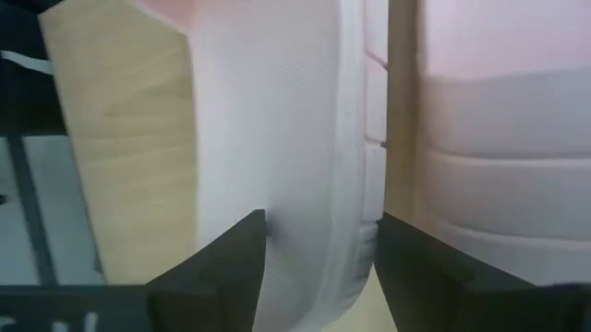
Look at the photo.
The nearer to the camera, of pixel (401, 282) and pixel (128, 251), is pixel (401, 282).
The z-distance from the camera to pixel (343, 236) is 10 centimetres.
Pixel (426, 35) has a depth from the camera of 11 centimetres.
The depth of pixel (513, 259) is 9 centimetres.
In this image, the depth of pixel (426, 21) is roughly 11 centimetres.
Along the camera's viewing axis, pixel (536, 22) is 9 centimetres out.
